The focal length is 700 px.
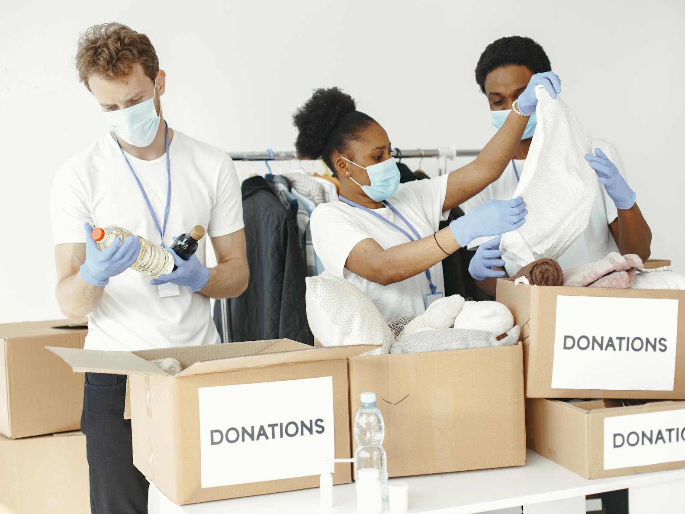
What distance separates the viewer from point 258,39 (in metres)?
3.08

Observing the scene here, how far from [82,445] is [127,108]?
133 cm

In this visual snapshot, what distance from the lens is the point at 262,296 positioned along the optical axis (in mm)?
2366

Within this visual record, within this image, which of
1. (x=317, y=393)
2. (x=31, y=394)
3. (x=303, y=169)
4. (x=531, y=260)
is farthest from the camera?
(x=303, y=169)

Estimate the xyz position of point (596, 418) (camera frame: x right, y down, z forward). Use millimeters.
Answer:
(451, 288, 1259)

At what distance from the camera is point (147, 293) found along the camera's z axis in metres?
1.63

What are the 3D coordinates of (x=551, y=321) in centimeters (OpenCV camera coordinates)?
(39, 12, 133)

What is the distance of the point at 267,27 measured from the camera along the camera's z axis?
309 cm

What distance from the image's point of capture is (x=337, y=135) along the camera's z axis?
2.01m

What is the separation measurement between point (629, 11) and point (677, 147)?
0.76 metres

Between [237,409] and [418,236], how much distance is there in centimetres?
88

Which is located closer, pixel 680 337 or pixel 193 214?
pixel 680 337

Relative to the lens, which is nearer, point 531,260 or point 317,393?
point 317,393

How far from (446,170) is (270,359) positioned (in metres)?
1.94

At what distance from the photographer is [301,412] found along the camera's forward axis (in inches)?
48.7

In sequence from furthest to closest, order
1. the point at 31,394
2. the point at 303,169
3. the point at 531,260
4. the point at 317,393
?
the point at 303,169, the point at 31,394, the point at 531,260, the point at 317,393

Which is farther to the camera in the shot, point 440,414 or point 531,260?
point 531,260

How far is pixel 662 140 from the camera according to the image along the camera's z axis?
3.77 meters

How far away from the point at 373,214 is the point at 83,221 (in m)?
0.75

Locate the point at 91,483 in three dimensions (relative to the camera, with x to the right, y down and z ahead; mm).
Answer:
(-581, 525, 1613)

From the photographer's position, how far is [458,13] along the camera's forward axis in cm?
342

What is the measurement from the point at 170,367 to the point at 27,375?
3.89ft

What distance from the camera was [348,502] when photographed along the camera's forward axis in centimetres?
121
